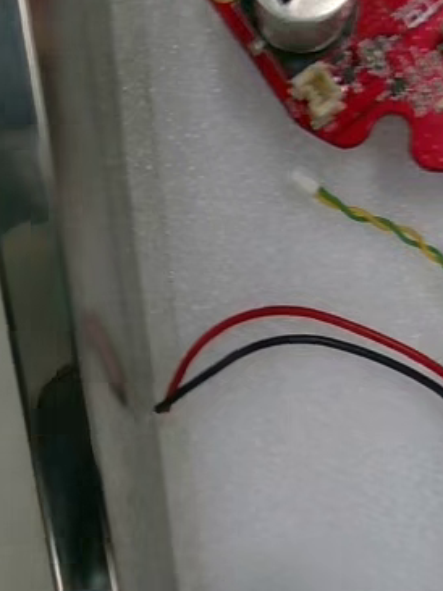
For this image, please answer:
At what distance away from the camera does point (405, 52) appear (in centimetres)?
11.1

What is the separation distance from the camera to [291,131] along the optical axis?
125 mm

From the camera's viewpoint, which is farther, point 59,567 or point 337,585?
point 337,585

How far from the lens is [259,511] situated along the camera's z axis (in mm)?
137

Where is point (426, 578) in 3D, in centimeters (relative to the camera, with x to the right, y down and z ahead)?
(4.6, 6.3, 14.0)

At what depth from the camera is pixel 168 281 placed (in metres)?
0.129

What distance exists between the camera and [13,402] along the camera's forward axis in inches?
5.30

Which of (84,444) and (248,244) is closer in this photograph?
(84,444)

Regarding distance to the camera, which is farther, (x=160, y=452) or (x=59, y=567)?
(x=160, y=452)

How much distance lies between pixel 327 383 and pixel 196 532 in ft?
0.144

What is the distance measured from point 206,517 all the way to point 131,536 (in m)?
0.023

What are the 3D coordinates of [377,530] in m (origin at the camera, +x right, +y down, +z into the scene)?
(0.034, 0.052, 0.138)

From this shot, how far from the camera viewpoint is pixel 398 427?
0.134 meters

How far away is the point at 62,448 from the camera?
106 millimetres

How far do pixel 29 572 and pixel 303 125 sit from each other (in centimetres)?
11.3

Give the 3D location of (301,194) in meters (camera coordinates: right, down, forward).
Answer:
(0.015, -0.020, 0.126)

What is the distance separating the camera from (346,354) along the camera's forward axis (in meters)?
0.131

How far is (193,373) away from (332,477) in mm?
38

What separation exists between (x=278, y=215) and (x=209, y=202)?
0.014 m

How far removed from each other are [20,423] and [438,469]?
9.0 centimetres

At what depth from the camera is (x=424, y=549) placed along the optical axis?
0.139 meters
